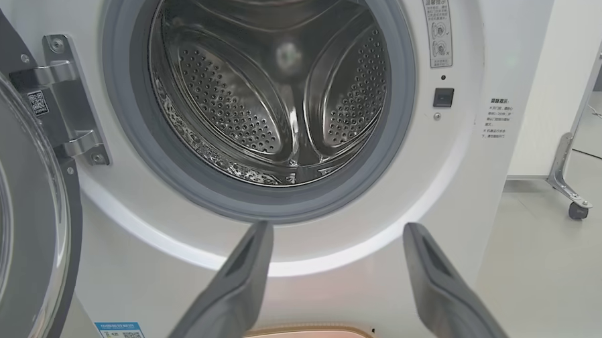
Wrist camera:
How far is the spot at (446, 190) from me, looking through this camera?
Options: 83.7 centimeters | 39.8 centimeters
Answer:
39.8 centimeters
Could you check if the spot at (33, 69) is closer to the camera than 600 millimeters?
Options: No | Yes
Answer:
Yes
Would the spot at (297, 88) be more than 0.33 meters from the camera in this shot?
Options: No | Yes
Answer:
Yes
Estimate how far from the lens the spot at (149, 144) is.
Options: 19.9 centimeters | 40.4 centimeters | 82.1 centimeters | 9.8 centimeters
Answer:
40.4 centimeters
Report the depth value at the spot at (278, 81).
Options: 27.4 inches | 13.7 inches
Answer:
27.4 inches
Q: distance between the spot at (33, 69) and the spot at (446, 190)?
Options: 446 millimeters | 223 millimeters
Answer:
446 millimeters
